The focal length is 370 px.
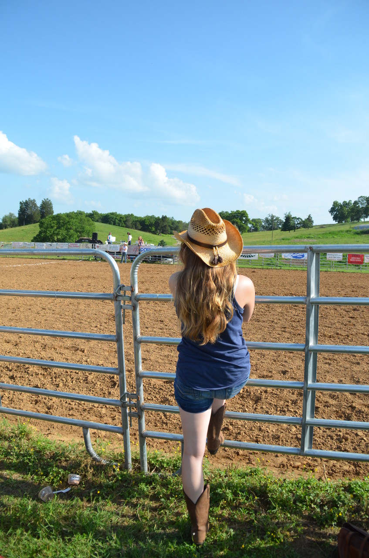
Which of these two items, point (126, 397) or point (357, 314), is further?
point (357, 314)

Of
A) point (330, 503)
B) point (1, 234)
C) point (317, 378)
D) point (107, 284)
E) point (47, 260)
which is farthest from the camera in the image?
point (1, 234)

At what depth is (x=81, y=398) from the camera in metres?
2.94

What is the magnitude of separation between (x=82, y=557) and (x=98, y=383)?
8.56 feet

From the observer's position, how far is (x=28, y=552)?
208cm

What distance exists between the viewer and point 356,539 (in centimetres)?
188

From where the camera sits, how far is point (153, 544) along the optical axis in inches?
82.4

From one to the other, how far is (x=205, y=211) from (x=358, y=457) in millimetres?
1876

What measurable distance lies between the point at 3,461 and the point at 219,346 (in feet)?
7.34

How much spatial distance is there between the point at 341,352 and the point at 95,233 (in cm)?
3468

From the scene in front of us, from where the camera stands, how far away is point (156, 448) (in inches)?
131

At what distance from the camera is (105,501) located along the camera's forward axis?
2.46m

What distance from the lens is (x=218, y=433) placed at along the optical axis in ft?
7.76

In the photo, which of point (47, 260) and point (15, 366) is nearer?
point (15, 366)

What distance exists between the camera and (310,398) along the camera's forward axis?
97.6 inches

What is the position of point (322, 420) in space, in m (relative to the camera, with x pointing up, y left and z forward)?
(-0.94, -0.91, 2.45)

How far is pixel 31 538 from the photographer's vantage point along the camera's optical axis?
7.13ft

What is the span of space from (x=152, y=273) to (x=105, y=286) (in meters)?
5.77

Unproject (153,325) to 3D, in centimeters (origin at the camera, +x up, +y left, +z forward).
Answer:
(-94, 64, 748)

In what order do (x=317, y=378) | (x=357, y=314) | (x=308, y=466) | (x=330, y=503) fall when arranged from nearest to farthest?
(x=330, y=503) < (x=308, y=466) < (x=317, y=378) < (x=357, y=314)

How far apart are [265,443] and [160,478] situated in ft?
3.83

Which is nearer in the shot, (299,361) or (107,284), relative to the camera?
(299,361)

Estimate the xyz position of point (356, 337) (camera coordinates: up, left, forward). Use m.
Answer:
(-1.09, -3.21, 6.88)
